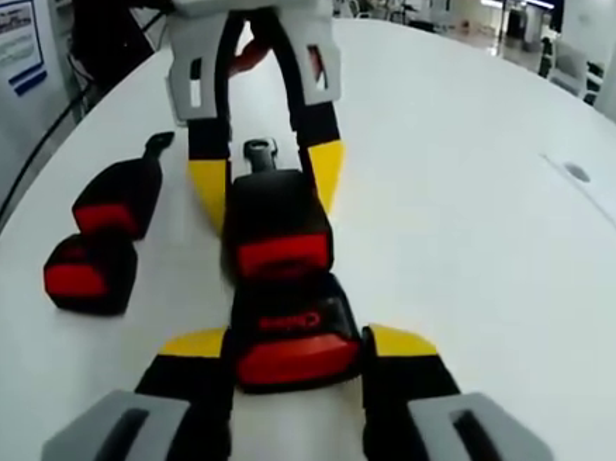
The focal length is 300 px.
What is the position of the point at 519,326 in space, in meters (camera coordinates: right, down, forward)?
(0.117, 0.056, 0.127)

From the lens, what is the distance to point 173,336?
0.13m

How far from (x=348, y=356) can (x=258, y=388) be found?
38mm

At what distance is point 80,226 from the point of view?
0.14 meters

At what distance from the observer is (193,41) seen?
0.13 m

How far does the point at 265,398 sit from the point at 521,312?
0.14 metres

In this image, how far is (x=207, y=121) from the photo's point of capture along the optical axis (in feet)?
0.47

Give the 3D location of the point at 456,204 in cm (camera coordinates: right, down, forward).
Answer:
(11.0, -1.7, 19.9)

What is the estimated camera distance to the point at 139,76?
0.49m

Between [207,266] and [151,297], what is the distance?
3.7cm

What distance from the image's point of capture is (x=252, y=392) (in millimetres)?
110

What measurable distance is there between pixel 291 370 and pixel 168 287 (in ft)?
0.28

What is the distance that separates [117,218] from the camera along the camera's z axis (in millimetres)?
149

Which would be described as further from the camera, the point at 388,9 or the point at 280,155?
the point at 388,9

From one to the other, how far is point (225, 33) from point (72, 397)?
0.21 metres

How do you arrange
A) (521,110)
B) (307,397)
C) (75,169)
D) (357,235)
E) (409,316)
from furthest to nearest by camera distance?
(521,110)
(75,169)
(357,235)
(409,316)
(307,397)

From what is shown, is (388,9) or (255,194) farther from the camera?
(388,9)

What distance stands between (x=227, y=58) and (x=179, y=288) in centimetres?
13.1

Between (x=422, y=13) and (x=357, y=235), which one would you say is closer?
(x=357, y=235)

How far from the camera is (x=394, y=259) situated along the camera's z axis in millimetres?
165

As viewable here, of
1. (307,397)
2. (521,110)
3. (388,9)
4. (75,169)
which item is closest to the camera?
(307,397)

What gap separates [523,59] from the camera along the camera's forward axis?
3553 millimetres

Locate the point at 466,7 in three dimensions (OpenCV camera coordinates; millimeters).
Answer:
(3172, -4121, 3873)
